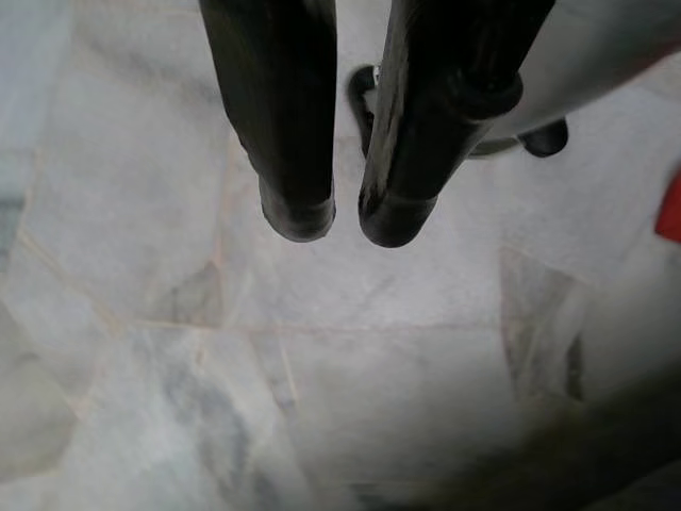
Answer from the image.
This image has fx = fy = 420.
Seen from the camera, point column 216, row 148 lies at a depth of twenty-three inches.
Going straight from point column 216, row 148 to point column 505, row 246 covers seventeen inches.
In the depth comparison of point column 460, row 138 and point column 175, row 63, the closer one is point column 460, row 138.
